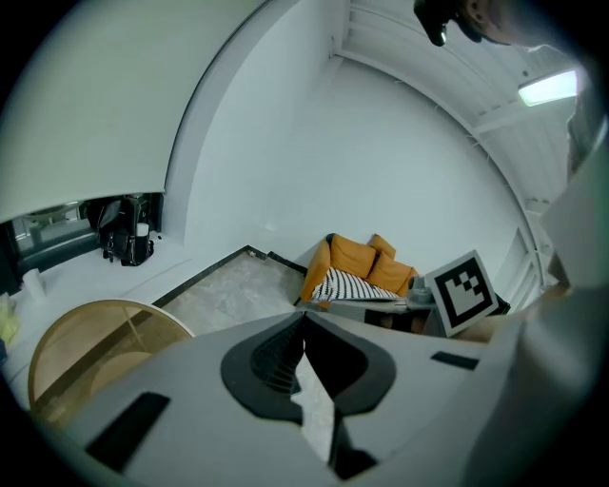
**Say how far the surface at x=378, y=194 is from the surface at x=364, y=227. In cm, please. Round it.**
39 cm.

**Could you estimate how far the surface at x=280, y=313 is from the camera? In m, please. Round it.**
1.09 m.

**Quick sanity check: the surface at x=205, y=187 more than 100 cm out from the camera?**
Nope.

